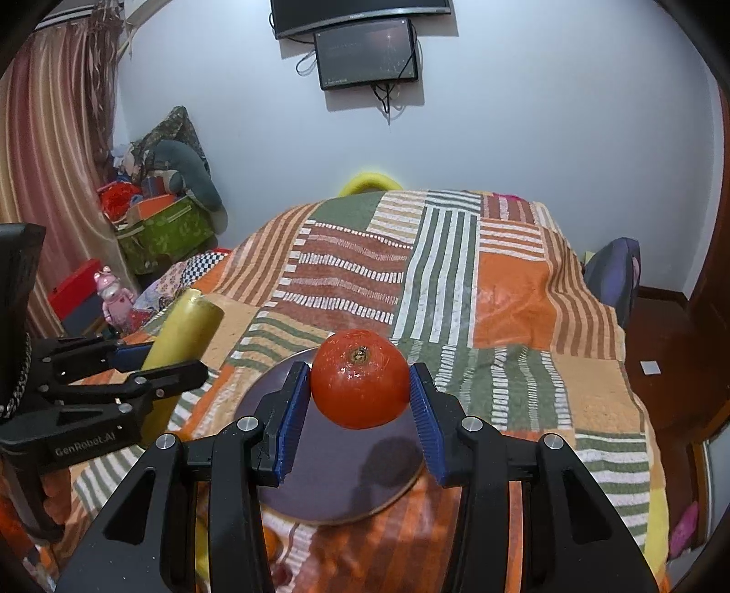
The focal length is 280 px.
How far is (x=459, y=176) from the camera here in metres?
1.07

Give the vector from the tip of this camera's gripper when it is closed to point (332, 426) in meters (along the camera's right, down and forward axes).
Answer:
(-0.024, 0.080, 0.118)

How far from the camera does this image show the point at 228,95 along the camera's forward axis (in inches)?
40.17

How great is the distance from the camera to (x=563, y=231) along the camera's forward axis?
1046 millimetres

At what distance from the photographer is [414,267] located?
411 millimetres

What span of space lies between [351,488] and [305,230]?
406 mm

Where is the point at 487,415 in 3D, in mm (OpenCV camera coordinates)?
(122, 106, 228)

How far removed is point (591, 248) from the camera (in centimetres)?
103.4

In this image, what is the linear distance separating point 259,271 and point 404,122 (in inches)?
36.78

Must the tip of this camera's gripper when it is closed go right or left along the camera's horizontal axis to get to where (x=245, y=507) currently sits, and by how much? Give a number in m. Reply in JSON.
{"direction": "left", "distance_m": 0.025}

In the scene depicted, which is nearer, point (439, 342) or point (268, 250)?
point (439, 342)

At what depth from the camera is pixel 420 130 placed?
3.235ft

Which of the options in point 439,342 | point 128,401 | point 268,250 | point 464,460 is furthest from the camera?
point 268,250

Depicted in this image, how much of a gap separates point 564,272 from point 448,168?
0.86m

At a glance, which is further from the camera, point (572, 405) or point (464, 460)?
point (572, 405)

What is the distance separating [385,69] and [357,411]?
1159 mm

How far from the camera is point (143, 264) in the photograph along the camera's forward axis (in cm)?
122.3

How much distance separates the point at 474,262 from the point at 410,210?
0.17 meters

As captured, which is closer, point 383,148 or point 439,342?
point 439,342

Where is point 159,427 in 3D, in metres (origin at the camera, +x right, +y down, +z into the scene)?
(-0.126, 0.080, 0.135)

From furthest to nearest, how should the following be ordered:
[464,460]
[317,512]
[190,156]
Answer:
[190,156]
[317,512]
[464,460]

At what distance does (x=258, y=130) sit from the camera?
1.13 m

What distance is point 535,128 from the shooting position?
32.36 inches

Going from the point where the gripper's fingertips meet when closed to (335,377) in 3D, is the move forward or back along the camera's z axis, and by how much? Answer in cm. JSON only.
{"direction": "back", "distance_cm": 2.3}

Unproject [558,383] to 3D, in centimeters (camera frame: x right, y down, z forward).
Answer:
(21.6, 8.6, 23.6)

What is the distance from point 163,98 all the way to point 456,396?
197.5 centimetres

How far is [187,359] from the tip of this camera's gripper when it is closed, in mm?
107
